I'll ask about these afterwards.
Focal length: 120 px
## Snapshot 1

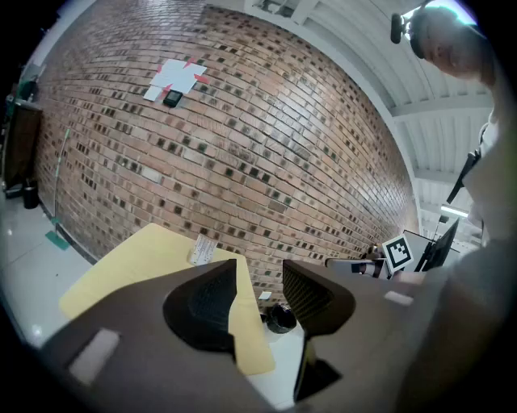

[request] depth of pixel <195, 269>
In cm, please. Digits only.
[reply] 6.8
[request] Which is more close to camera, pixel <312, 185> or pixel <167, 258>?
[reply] pixel <167, 258>
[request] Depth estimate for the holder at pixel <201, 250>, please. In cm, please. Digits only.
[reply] 50.0
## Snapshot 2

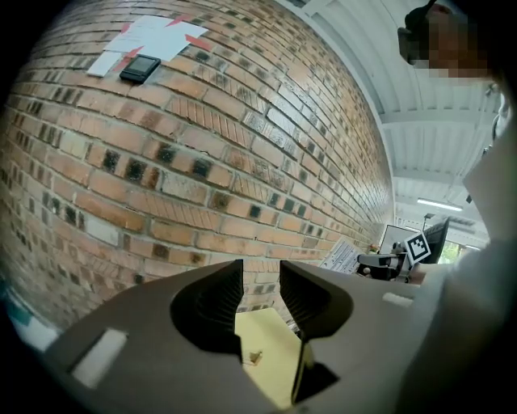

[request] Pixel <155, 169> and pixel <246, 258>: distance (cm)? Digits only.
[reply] 36.8
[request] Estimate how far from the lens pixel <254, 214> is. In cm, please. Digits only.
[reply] 37.4
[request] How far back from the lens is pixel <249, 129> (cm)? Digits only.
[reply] 31.2
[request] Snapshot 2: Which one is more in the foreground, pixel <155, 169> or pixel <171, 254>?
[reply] pixel <155, 169>
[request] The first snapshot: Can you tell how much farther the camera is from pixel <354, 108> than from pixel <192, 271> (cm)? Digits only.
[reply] 63.5
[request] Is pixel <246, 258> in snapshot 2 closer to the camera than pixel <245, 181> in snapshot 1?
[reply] Yep.
